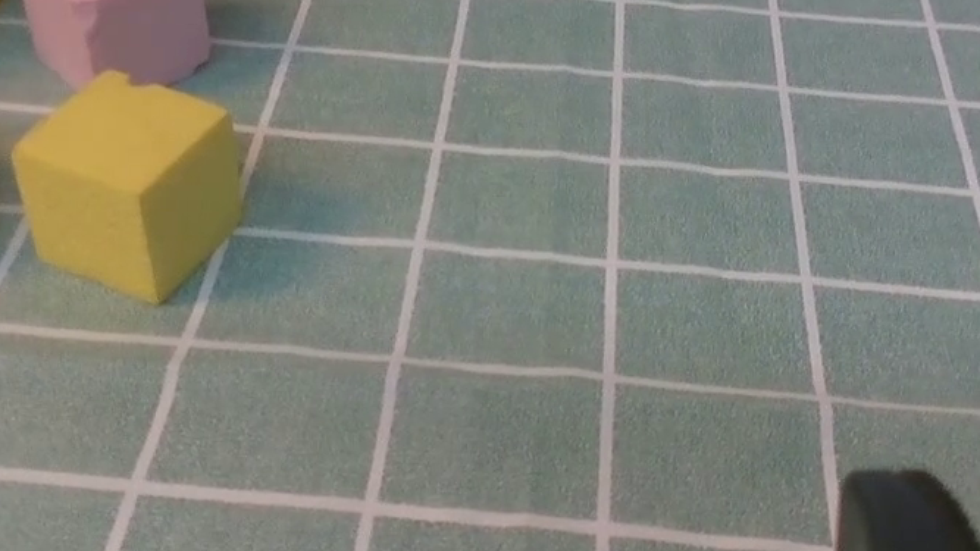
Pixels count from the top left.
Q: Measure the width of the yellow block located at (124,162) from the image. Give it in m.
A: I'd estimate 0.054 meters.
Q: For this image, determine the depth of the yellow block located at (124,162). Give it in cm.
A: That's 29.3 centimeters.
